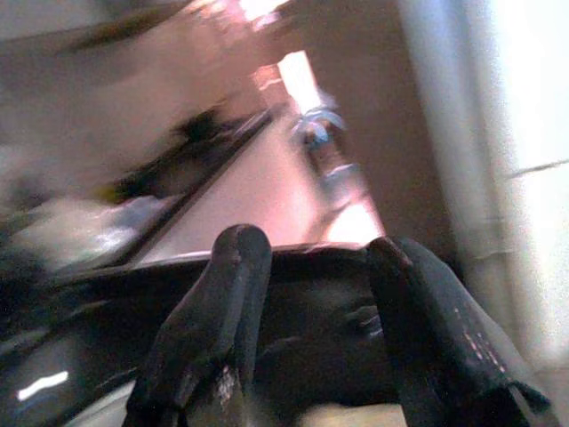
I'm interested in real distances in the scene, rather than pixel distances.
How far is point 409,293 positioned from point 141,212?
0.907 m

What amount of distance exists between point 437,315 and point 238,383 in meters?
0.037

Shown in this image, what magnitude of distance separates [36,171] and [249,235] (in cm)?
109.9

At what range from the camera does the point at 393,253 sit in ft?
0.277

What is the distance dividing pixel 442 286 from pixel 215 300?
1.72 inches

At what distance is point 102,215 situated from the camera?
0.860 metres

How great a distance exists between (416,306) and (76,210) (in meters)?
0.962

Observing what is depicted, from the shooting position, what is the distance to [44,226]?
2.948ft

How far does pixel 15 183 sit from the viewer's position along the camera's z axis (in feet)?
3.036

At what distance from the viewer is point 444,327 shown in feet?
0.206

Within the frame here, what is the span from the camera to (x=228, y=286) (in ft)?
0.233

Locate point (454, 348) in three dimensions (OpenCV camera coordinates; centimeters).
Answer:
(2.8, 2.2, 6.0)

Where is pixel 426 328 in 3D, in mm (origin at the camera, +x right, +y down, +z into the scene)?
(25, 21, 66)

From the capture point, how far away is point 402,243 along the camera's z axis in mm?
87

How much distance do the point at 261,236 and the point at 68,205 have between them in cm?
95.2

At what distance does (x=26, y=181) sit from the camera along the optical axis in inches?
36.96

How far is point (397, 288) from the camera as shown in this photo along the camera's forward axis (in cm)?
7.9

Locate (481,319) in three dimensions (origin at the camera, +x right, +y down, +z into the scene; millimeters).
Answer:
(34, 19, 64)
